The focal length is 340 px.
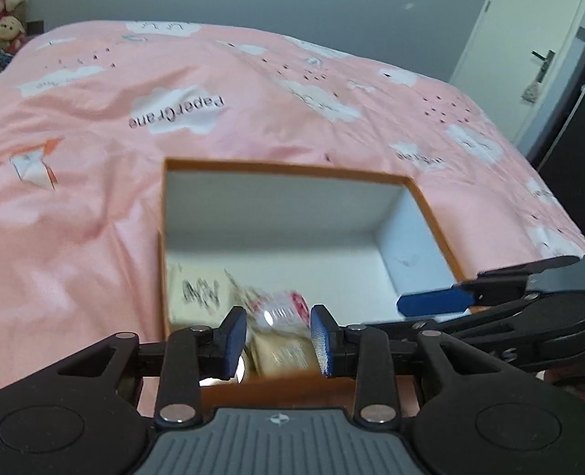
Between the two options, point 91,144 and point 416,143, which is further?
point 416,143

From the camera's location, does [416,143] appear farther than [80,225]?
Yes

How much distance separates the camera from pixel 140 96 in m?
0.52

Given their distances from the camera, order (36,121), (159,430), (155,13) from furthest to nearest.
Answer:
(155,13)
(36,121)
(159,430)

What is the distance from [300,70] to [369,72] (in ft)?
1.27

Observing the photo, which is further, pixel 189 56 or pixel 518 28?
pixel 518 28

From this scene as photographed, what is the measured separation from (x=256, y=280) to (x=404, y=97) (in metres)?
0.89

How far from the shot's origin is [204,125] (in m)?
0.54

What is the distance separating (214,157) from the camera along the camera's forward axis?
1.735 feet

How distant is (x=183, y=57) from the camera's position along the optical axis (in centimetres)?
57.6

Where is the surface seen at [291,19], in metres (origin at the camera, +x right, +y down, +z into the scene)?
(0.008, -1.309, 1.750)

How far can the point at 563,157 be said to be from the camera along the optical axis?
1604 millimetres

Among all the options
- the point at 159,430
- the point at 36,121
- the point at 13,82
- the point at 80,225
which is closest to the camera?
the point at 159,430

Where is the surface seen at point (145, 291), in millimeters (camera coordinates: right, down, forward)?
(-141, 52, 306)

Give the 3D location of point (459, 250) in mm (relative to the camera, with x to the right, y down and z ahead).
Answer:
(210, 17, 394)

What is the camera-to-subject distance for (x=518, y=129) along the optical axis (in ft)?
6.00

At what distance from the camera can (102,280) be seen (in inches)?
10.91

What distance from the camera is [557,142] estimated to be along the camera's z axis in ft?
5.36

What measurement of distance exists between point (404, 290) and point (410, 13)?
7.383 feet

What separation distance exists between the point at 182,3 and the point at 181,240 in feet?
5.84

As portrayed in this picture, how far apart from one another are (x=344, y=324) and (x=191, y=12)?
6.237 feet

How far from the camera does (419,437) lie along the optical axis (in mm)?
50

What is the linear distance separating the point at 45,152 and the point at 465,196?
59.3 centimetres
